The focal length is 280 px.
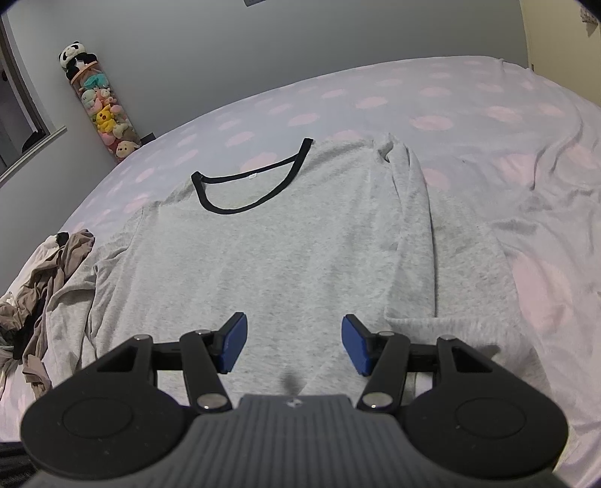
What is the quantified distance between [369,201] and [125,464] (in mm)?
285

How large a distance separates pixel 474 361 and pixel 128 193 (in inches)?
29.27

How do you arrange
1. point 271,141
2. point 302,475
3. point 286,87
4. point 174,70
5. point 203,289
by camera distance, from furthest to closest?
point 174,70, point 286,87, point 271,141, point 203,289, point 302,475

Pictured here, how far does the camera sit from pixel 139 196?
1.815ft

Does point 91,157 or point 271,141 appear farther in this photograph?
point 91,157

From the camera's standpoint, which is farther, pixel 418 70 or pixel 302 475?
pixel 418 70

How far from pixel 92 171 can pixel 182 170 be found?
1667mm

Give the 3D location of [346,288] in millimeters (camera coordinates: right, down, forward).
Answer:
(39, 27, 219)

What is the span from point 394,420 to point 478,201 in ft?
0.856

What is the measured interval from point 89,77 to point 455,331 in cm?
237.3

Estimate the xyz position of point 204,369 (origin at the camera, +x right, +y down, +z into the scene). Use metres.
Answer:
(-0.026, 0.033, 0.072)

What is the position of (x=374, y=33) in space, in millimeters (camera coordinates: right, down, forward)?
(461, -1295, 1232)

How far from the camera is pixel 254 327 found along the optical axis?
0.220m

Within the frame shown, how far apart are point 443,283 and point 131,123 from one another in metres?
2.327

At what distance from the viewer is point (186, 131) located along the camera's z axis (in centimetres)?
87.5

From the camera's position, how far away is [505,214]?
0.212m

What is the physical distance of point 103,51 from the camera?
1.280m

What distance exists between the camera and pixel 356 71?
31.03 inches

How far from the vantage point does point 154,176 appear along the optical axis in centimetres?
61.3

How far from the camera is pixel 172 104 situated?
1.649 meters

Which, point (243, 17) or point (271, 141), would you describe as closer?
point (271, 141)

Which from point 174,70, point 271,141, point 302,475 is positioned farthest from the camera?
point 174,70

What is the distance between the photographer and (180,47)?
1.354 m
